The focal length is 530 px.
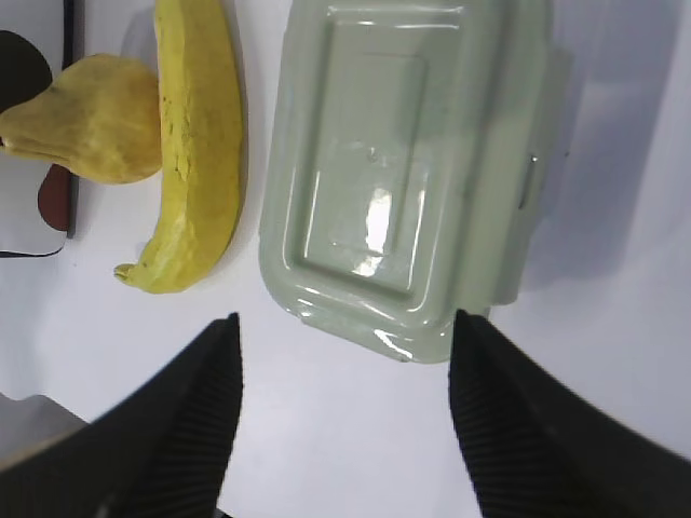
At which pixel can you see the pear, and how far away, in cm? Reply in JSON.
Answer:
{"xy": [92, 136], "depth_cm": 28.8}

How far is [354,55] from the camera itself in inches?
7.54

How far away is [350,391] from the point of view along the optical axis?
0.905 feet

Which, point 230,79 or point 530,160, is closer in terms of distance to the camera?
point 530,160

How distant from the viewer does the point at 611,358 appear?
208 mm

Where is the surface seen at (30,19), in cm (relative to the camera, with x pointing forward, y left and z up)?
(34.3, 20.4, 14.1)

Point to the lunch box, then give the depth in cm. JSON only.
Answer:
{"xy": [400, 173], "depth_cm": 18.5}

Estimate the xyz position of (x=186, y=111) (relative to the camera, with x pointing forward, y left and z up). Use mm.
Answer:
(274, 83, 66)

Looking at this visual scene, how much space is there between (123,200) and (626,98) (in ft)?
1.005

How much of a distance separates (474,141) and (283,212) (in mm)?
82

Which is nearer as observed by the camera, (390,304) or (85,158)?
(390,304)

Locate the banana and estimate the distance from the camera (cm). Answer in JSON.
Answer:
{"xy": [194, 140], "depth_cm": 27.5}

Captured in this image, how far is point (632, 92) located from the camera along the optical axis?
0.199 m

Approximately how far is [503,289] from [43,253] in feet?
1.103

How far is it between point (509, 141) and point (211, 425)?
12.2 cm

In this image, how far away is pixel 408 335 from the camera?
187mm

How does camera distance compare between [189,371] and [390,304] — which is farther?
[390,304]

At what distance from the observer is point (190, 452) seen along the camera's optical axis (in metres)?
0.087

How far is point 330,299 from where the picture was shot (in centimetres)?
20.3

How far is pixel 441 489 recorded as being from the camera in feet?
0.829
